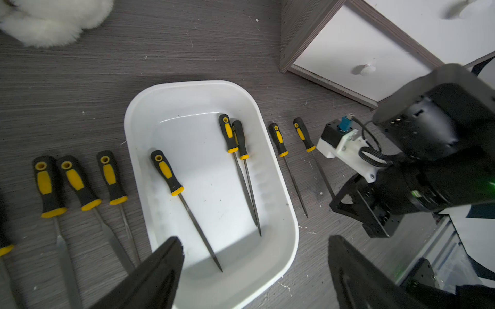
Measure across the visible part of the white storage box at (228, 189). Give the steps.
Physical span ≈ 16.4 cm
Opposite edges: (142, 210), (282, 177)
Span in the image = √((282 - 142)² + (210 - 177)²) = 144 px
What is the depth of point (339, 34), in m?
0.308
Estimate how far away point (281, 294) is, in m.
0.263
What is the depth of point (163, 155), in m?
0.229
